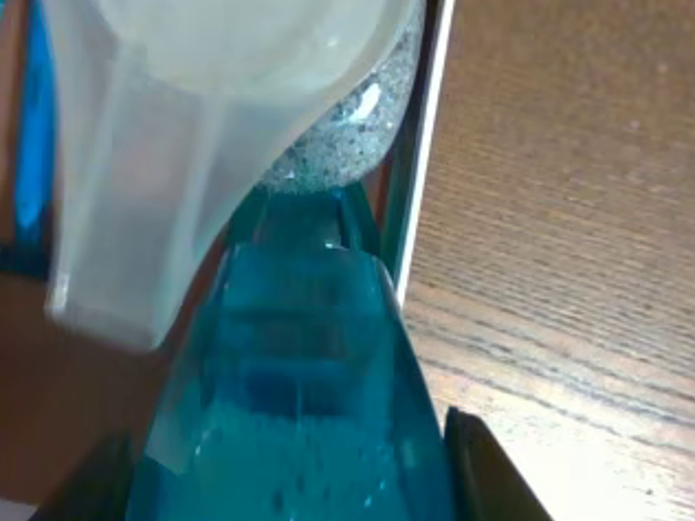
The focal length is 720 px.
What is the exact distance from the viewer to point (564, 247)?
24.4 cm

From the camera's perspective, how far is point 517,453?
272mm

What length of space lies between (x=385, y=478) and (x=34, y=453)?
0.557ft

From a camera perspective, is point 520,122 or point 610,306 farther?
point 610,306

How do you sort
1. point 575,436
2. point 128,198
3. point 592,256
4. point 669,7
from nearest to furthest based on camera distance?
point 128,198
point 669,7
point 592,256
point 575,436

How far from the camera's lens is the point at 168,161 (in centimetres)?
7.0

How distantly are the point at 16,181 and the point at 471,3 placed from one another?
16.1 centimetres

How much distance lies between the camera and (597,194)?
0.782 feet

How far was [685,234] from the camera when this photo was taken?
24.2 cm

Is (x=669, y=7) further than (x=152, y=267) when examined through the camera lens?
Yes

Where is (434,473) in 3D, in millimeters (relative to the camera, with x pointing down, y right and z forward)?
(22, 9, 78)

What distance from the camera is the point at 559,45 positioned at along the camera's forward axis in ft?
0.729

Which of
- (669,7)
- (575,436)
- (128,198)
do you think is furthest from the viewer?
(575,436)

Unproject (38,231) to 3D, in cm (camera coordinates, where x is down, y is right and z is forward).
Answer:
(-1.0, -10.9, 23.9)

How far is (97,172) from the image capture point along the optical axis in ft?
0.228

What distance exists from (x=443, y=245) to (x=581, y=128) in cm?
5.6

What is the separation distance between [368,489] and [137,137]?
0.138 ft

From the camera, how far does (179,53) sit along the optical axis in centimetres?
6.4

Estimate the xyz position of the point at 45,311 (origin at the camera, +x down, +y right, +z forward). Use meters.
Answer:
(0.019, -0.112, 0.254)

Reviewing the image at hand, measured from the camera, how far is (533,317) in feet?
0.830

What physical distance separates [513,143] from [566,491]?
130mm

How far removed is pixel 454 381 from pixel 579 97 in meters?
0.104

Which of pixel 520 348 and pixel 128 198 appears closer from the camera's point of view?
pixel 128 198
